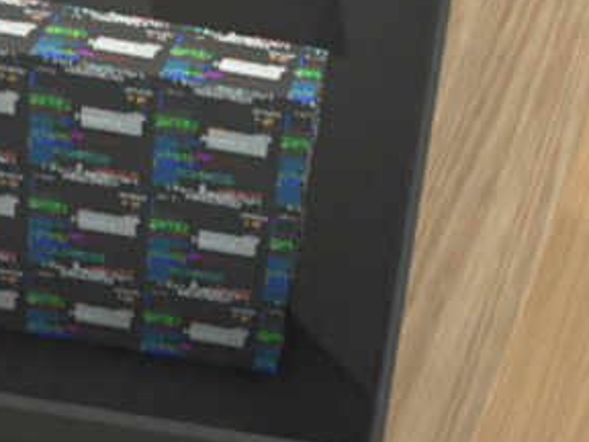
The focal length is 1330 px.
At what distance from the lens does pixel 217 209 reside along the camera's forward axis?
675 mm

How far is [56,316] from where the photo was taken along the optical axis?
73.1 centimetres

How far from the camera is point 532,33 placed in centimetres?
84.6

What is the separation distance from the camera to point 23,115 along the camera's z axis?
0.660 m

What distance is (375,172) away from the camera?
80.7 cm
